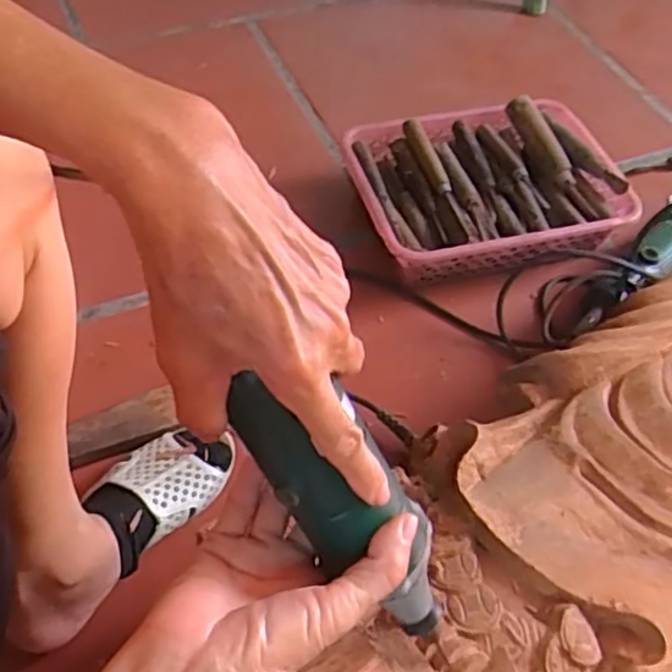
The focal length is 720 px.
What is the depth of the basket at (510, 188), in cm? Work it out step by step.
Edges: (366, 210), (614, 162)
Actual span ≈ 31.3 cm
Apparent span = √((614 − 366)² + (210 − 162)²) = 253 px
Distance = focal length × actual span / apparent span = 720 × 31.3 / 253 = 89.1 cm
